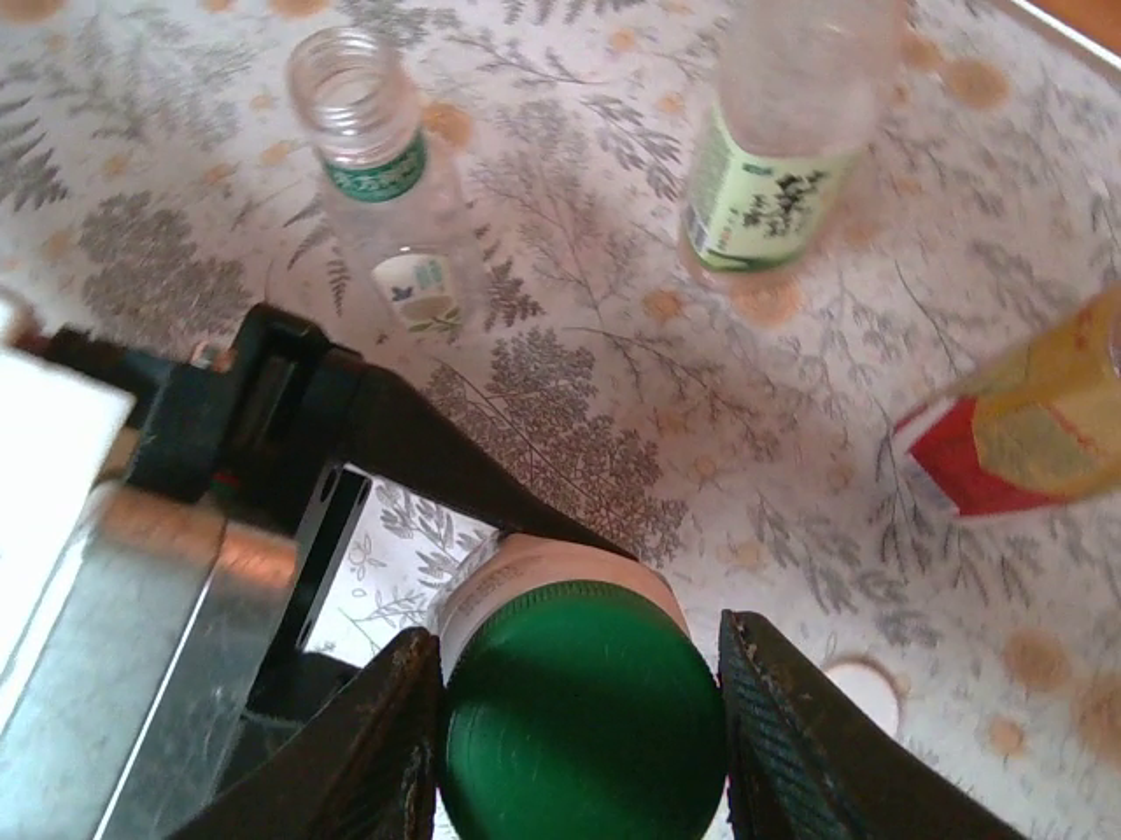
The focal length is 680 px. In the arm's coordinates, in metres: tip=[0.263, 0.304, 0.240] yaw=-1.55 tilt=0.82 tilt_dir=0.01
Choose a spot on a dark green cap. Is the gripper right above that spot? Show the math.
Dark green cap: pixel (582, 718)
Spot straight below the gripper: (577, 654)
Error right in the image ~ 0.000 m
Error up in the image ~ -0.008 m
Image right, in the arm's axes = (cos(yaw), sin(yaw)) = (cos(-1.55), sin(-1.55)) = (0.021, -1.000)
Image up, in the arm's axes = (-sin(yaw), cos(yaw)) = (1.000, 0.021)
Move = error right * image right + error up * image up = 0.000 * (0.021, -1.000) + (-0.008) * (1.000, 0.021) = (-0.008, 0.000) m
Goal = tip + move = (0.263, 0.304) + (-0.008, 0.000) = (0.255, 0.304) m
Length of the move = sqrt((-0.008)**2 + 0.000**2) = 0.008 m
Lined up (within 0.02 m)? 0.008 < 0.02, so yes
